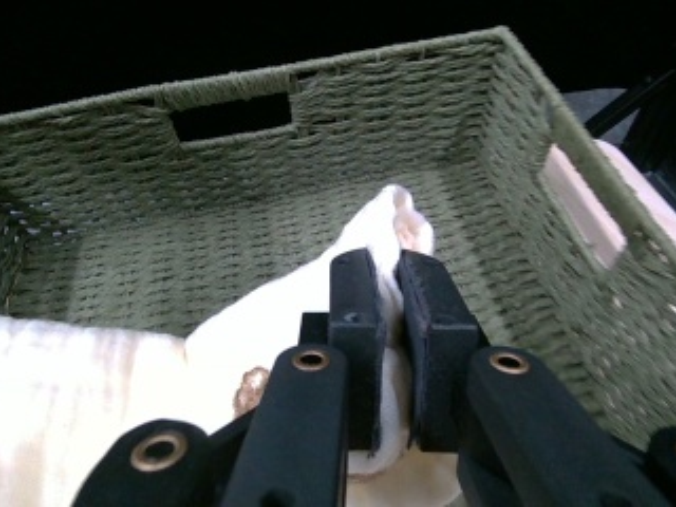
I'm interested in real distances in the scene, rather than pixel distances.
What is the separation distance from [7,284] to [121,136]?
0.14m

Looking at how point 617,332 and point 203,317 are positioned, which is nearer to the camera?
point 617,332

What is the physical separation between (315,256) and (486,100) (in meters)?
0.17

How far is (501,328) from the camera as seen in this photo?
30.3cm

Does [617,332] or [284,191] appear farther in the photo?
[284,191]

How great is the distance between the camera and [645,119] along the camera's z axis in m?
1.14

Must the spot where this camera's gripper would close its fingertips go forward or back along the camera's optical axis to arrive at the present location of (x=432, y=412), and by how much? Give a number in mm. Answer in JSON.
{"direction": "back", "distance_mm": 37}

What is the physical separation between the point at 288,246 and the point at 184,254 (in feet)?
0.26

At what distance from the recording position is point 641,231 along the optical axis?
0.692ft

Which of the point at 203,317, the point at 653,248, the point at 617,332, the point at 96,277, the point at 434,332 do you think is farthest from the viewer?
the point at 96,277

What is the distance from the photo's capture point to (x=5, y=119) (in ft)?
0.91

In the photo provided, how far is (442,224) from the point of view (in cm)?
35.7

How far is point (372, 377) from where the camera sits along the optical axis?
0.07 meters

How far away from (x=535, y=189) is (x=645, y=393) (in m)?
0.14

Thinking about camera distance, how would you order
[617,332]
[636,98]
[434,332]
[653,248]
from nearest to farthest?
[434,332] < [653,248] < [617,332] < [636,98]

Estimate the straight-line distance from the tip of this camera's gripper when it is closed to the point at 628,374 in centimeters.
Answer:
20.0

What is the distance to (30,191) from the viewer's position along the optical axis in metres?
0.33

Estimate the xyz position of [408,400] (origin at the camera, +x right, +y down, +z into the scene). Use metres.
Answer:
(0.013, 0.026, 0.083)

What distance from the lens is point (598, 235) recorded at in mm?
282

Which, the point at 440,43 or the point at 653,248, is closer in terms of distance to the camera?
the point at 653,248

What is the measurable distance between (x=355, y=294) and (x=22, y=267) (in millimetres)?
366

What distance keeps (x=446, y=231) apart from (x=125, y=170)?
0.24m

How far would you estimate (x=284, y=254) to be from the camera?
0.35 metres

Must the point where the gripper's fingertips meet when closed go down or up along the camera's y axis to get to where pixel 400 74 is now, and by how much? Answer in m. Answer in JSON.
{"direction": "up", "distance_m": 0.129}

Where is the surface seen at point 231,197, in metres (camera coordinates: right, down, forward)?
(-0.086, -0.045, 0.372)

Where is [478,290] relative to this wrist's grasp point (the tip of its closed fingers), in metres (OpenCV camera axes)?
(0.089, 0.019, 0.209)

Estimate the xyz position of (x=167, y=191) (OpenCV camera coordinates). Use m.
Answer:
(-0.131, -0.048, 0.353)
